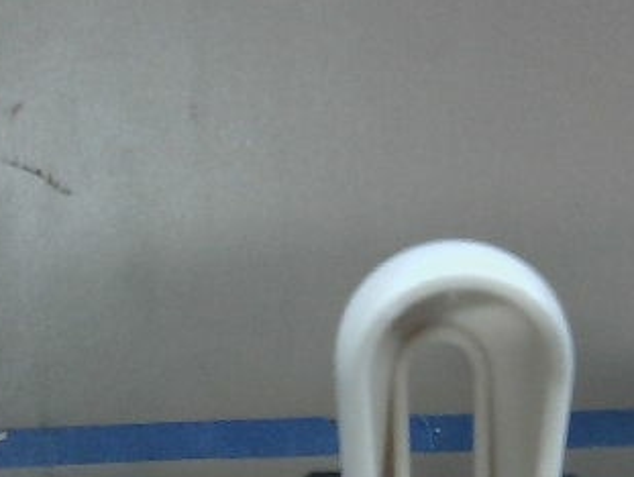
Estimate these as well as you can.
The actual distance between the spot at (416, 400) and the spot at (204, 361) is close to 5.5 cm.
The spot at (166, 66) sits 24.6 cm from the camera.
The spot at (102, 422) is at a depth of 24.0 cm.
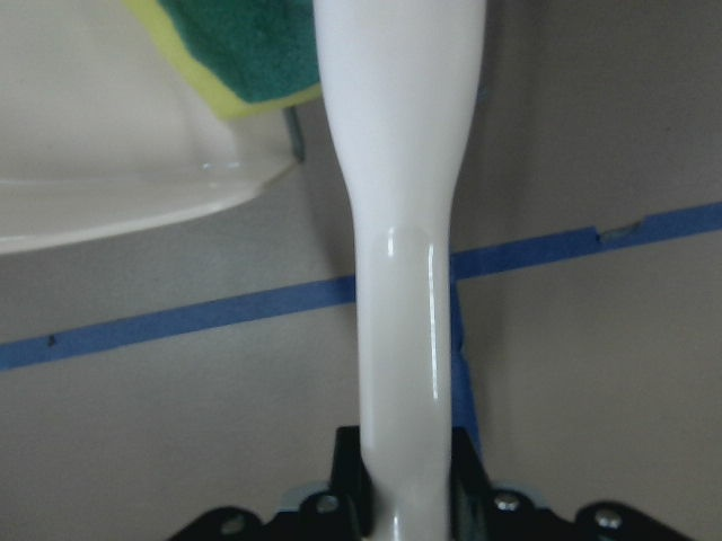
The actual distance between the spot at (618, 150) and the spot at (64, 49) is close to 17.7 cm.
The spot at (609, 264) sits 18.1 cm from the camera.
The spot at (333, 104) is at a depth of 12.0 cm.
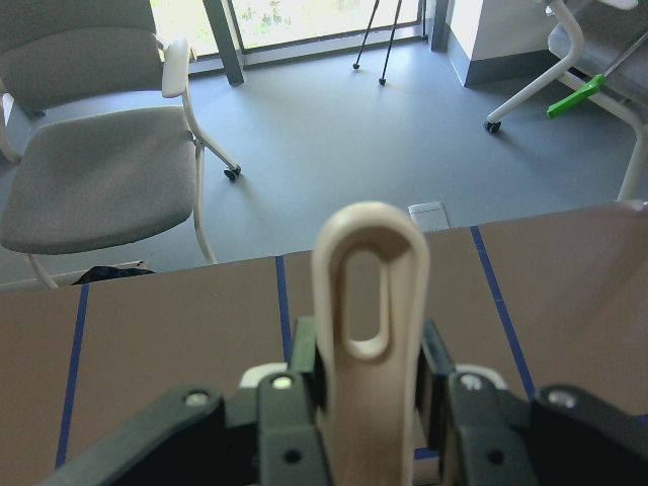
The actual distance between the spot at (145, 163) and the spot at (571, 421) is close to 118.1 cm.
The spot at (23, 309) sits 55.6 cm from the camera.
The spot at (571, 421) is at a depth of 9.7 cm.
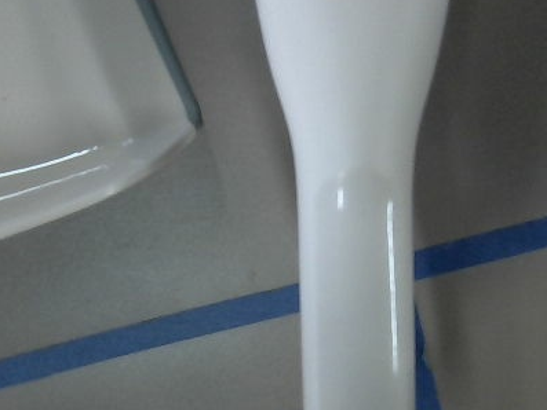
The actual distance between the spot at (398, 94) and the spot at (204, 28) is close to 8.4 cm.
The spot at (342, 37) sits 11.5 cm from the camera.
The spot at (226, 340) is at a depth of 21.0 cm.
